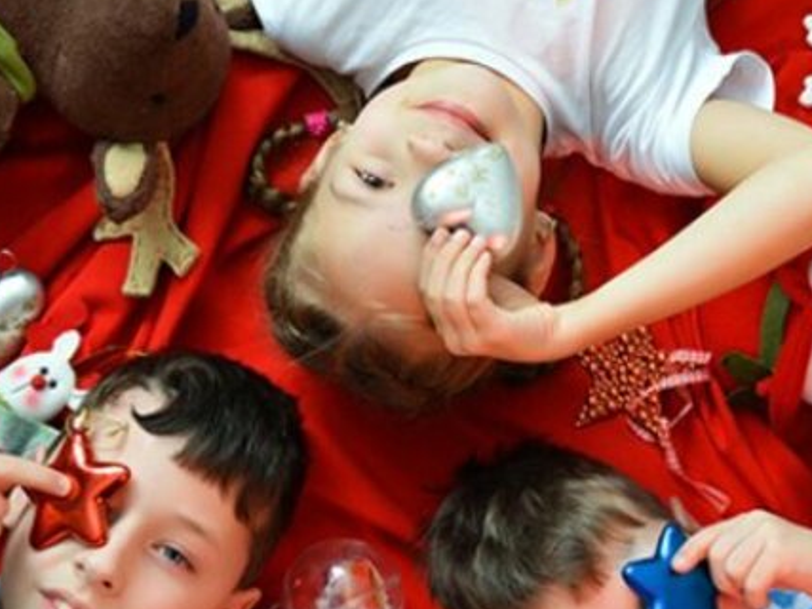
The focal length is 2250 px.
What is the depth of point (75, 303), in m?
1.248
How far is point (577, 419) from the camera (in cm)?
127.2
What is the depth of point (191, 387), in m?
1.150
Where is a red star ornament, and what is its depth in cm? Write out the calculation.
Pixel: (641, 387)
Edge pixels: (592, 347), (689, 478)
Apparent size = √((689 − 592)² + (478 − 347)²) = 163 px
Real size ≈ 9.2 cm
Depth = focal length × real size ÷ apparent size = 2250 × 9.2 ÷ 163 = 127.0 cm
